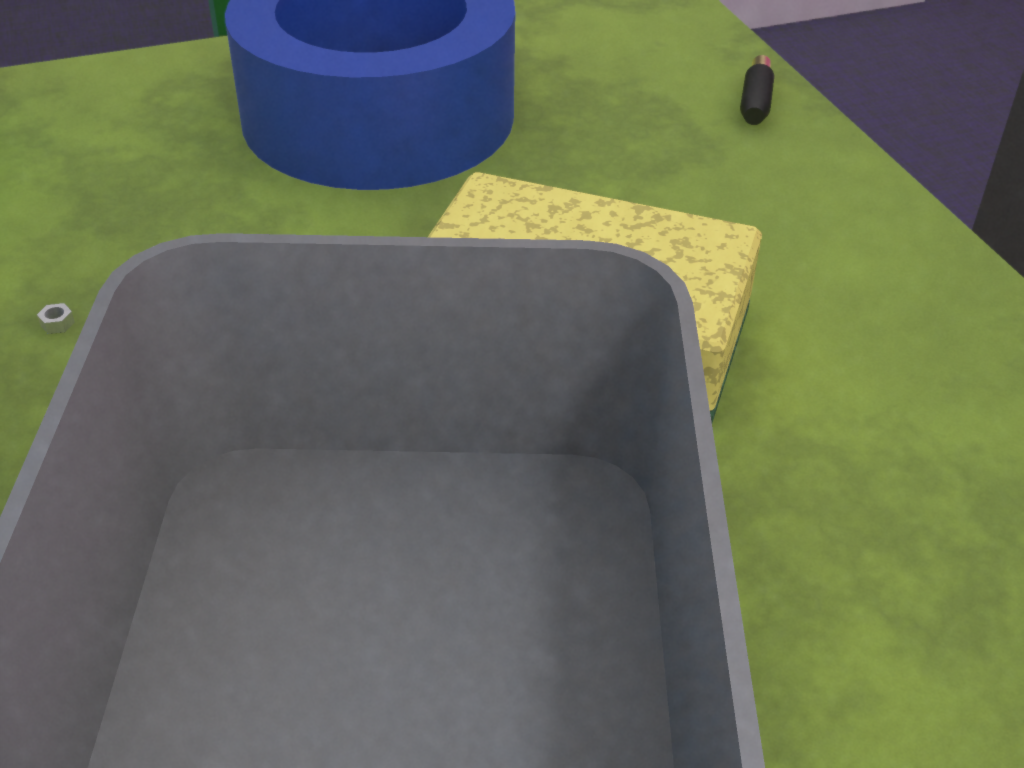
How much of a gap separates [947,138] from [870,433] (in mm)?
1627

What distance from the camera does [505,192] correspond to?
1.345 ft

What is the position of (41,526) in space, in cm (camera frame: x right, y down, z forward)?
(-9.8, 3.0, 25.2)

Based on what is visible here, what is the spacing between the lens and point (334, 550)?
13.09 inches

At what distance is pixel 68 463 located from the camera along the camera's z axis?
0.876 ft

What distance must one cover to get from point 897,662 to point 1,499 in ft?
0.826

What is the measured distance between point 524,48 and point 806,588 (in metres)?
0.322

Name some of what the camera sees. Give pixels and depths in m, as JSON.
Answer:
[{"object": "nut", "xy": [55, 318], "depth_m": 0.409}]

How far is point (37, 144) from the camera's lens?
493 mm

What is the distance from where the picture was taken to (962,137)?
1855 mm

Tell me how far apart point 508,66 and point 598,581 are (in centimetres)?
23.8

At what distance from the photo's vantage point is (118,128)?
1.651 feet

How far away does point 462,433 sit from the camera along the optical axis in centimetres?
35.6

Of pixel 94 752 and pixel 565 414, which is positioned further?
pixel 565 414

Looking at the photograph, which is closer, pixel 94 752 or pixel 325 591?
pixel 94 752

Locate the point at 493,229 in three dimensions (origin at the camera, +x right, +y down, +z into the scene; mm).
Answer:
(-6, -50, 394)

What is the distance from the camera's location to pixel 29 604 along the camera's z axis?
247 millimetres

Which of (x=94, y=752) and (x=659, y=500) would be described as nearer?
(x=94, y=752)
